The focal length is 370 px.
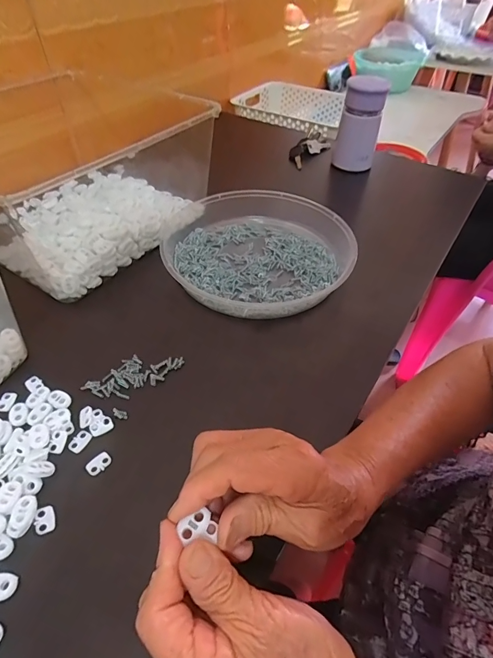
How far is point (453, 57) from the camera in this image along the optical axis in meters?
1.428

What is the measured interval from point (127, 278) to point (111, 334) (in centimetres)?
10.0

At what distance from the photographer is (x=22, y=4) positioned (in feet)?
1.669

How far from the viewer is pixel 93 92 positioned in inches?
24.28

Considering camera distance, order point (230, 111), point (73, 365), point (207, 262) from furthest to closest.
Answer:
point (230, 111) > point (207, 262) > point (73, 365)

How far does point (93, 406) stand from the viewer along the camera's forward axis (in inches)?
13.24

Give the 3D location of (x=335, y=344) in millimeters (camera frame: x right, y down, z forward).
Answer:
(94, 17, 392)

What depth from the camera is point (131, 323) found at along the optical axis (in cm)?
40.1

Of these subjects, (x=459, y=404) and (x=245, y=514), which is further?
(x=459, y=404)

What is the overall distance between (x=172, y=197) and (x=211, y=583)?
20.82 inches

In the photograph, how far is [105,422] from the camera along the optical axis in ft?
1.064

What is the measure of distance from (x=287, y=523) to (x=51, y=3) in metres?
0.751

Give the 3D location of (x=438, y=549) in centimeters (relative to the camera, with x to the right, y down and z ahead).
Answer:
(15.0, 17.2, 29.0)

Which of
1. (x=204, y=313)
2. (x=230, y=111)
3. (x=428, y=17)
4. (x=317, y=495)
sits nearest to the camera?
(x=317, y=495)

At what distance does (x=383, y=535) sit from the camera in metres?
0.351

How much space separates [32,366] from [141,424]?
133mm

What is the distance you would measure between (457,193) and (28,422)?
0.756 meters

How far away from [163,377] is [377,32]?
1.809 metres

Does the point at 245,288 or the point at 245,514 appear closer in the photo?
the point at 245,514

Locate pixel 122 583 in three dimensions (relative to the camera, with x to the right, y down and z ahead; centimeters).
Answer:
(-8.5, 17.3, 25.4)

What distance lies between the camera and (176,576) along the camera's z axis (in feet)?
0.611

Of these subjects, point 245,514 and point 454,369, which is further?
point 454,369

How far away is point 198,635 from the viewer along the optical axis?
0.173 m
